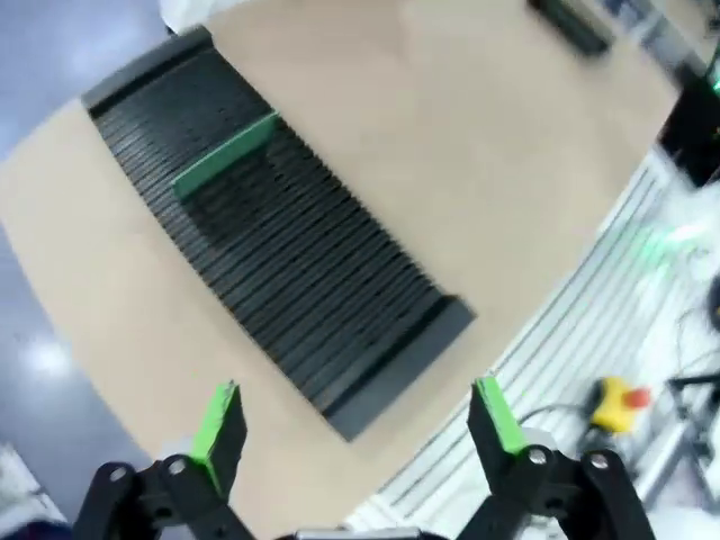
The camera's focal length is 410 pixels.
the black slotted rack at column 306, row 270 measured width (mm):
175
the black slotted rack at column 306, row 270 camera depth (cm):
39.9
